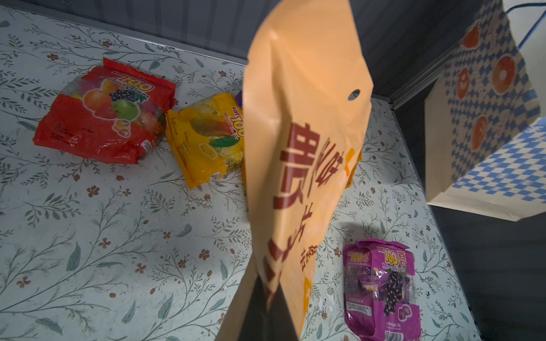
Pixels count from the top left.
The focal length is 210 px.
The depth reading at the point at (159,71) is 45 cm.
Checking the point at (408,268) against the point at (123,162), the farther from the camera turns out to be the point at (408,268).
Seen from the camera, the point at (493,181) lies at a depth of 36 cm.
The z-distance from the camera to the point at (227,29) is 52 cm.
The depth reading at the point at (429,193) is 44 cm.
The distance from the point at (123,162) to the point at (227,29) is 39 cm.
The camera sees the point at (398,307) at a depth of 40 cm.
